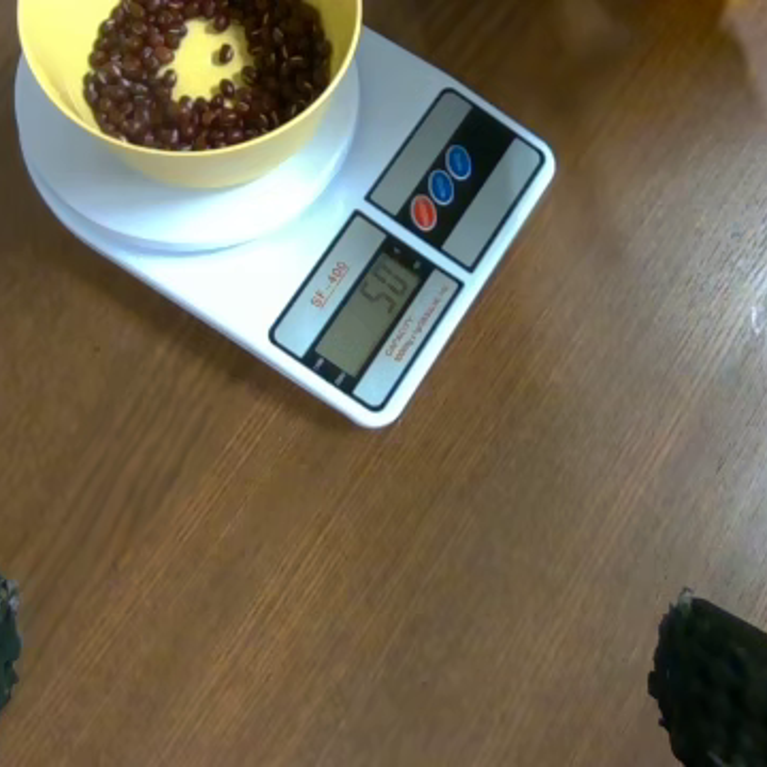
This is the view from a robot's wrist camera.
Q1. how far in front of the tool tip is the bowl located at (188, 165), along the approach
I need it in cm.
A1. 17.2 cm

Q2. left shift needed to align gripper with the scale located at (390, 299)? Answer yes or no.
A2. no

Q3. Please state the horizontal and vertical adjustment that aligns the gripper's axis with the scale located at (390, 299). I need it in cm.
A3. right by 1.8 cm and down by 2.3 cm

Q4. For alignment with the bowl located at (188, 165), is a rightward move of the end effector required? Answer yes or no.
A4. no

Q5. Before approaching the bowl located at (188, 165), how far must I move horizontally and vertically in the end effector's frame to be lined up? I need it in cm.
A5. left by 5.4 cm and up by 3.6 cm

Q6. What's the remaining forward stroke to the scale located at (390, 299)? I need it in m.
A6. 0.205 m

